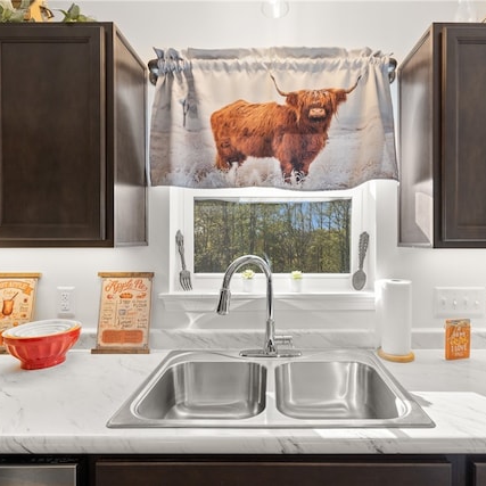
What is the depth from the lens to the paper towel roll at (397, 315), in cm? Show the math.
Opposite edges: (393, 279), (396, 362)
Actual size across the view ≈ 31.2 cm
Size in pixels = sqrt((396 - 393)^2 + (362 - 279)^2) = 83 px
Focal length ≈ 400 px
Distance = focal length * actual size / size in pixels = 400 * 31.2 / 83 = 150.4 cm
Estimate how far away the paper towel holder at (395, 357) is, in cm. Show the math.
Opposite edges: (377, 354), (415, 358)
Actual size across the view ≈ 14.3 cm
Size in pixels = sqrt((415 - 377)^2 + (358 - 354)^2) = 38 px
Distance = focal length * actual size / size in pixels = 400 * 14.3 / 38 = 150.5 cm
